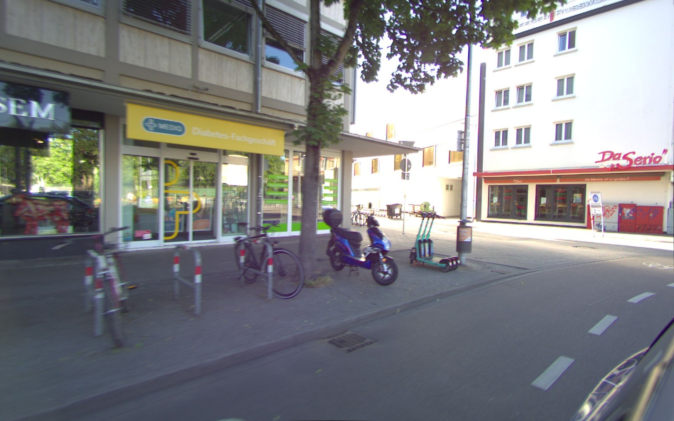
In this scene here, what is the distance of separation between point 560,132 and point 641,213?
260 inches

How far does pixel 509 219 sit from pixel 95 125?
25.1m

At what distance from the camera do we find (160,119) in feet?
22.7

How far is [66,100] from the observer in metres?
5.98

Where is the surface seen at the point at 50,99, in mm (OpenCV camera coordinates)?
(-4711, -1715, 5809)

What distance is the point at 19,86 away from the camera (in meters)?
5.55

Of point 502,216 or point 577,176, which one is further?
point 502,216

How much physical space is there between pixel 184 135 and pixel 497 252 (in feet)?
28.0

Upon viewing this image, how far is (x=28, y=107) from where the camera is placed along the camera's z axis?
5.57 meters

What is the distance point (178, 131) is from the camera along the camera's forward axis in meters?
7.13

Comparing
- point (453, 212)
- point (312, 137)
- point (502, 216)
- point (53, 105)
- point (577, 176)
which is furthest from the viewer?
point (453, 212)

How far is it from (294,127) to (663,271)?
8.36 metres

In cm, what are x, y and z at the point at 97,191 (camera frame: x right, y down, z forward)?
(-519, -32, 768)

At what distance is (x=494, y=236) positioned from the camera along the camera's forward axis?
49.9ft

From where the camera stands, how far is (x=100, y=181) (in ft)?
25.1

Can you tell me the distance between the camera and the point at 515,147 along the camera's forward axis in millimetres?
24651

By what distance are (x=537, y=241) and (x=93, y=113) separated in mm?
14328

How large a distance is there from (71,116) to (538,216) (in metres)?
25.5

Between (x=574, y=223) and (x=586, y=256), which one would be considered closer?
(x=586, y=256)

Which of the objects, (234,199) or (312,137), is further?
(234,199)

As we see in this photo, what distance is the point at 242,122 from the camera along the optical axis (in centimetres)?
807

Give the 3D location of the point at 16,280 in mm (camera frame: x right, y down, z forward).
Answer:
(-4718, 1071, 5209)

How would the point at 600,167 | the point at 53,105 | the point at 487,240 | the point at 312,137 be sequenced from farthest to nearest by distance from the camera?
the point at 600,167 → the point at 487,240 → the point at 53,105 → the point at 312,137
